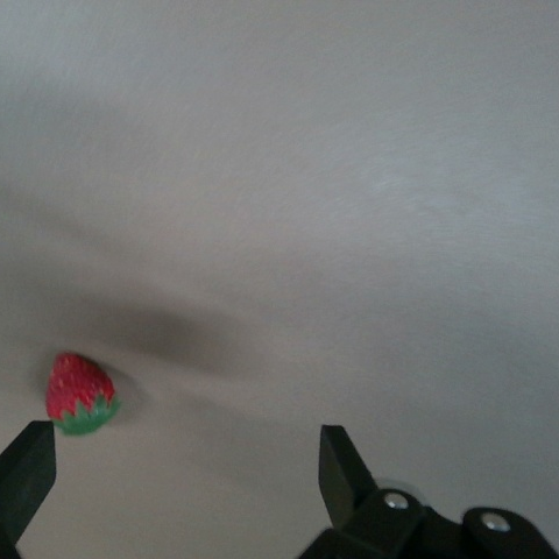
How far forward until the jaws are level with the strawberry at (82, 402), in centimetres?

approx. 2.9 cm

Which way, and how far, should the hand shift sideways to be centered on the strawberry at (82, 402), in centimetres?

left: 4.7 cm

